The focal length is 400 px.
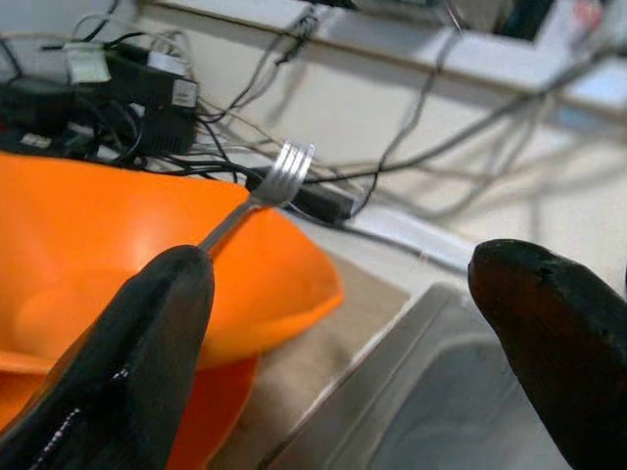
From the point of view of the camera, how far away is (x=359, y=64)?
1.569 feet

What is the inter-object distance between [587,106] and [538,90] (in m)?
0.044

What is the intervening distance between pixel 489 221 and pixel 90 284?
0.391 m

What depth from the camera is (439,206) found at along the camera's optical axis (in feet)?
1.514

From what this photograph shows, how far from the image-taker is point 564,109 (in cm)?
38.1

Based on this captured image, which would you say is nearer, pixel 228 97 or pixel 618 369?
pixel 618 369

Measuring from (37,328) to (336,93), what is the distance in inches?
16.30

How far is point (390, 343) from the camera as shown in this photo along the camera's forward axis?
10.86 inches

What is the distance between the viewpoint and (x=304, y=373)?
8.62 inches

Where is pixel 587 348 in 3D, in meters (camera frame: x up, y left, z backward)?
(-0.020, -0.046, -0.065)

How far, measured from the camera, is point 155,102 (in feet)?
1.742

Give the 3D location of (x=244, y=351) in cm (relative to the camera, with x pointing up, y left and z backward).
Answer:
(-3.9, 2.2, -12.5)

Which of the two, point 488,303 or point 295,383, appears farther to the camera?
point 295,383

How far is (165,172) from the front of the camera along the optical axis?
17.62 inches

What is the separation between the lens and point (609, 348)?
6.1cm

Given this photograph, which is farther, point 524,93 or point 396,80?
point 396,80

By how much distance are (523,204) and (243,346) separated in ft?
1.270
